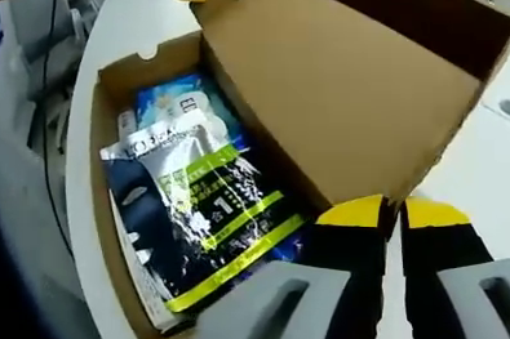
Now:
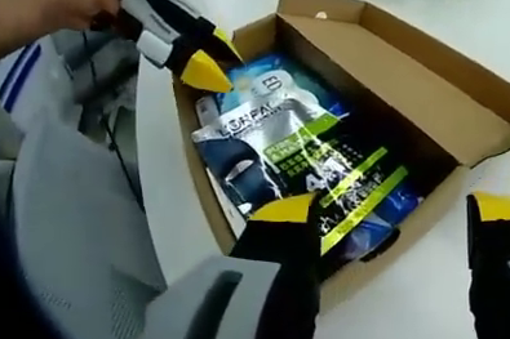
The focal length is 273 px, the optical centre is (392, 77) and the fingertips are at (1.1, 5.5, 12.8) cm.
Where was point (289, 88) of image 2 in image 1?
[204, 112]
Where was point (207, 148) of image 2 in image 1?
[111, 168]
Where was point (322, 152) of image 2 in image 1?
[213, 189]
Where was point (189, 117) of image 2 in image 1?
[106, 132]
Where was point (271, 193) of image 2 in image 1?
[159, 227]
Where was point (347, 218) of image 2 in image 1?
[227, 267]
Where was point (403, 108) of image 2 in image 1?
[293, 151]
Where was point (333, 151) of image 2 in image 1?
[225, 189]
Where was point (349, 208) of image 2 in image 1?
[231, 255]
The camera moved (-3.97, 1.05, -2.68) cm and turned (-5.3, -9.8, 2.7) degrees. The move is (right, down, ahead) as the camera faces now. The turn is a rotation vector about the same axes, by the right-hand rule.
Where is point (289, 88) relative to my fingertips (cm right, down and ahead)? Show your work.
Same point in image 1: (204, 112)
Lens distortion: too large to triangulate
Depth ≈ 28.8 cm
Right of the camera ≈ -11.4 cm
Down from the camera ≈ 1.2 cm
From the fingertips = (right, down, depth) − fingertips = (-11.4, 1.2, 28.8) − (1.1, 5.5, 12.8) = (-12.5, -4.3, 16.0) cm
Between the fingers? no
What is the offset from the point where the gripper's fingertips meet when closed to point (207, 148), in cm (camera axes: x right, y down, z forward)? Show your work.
Same point in image 1: (111, 168)
Lens distortion: too large to triangulate
Depth ≈ 18.3 cm
Right of the camera ≈ -15.4 cm
Down from the camera ≈ 6.0 cm
From the fingertips = (right, down, depth) − fingertips = (-15.4, 6.0, 18.3) − (1.1, 5.5, 12.8) = (-16.5, 0.5, 5.5) cm
Between the fingers? no
